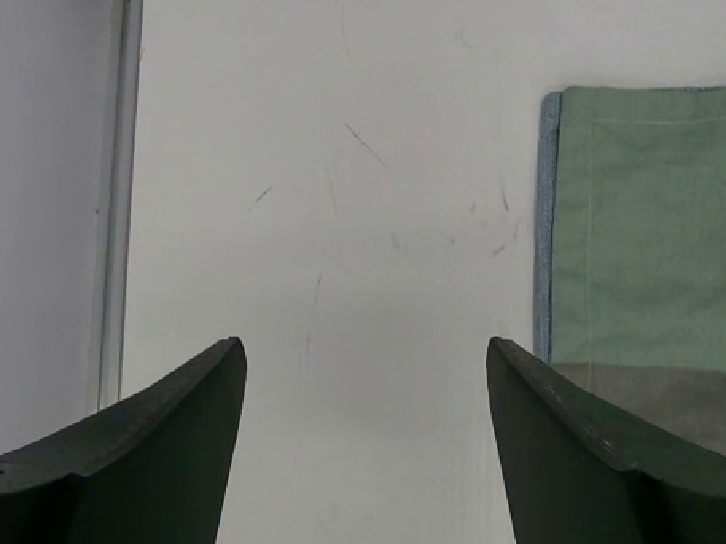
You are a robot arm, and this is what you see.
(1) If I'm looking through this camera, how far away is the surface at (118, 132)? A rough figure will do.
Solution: 50 cm
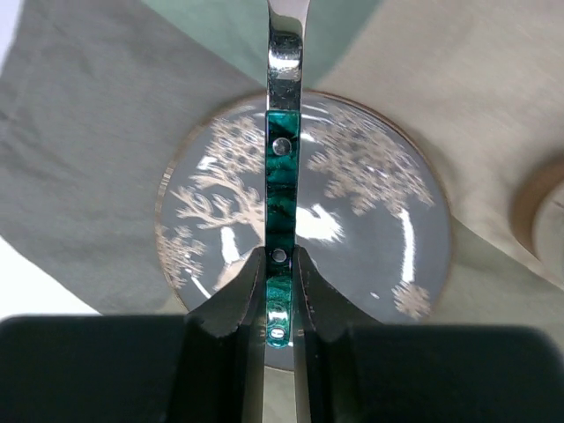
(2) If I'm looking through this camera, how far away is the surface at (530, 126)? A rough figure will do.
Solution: 21 cm
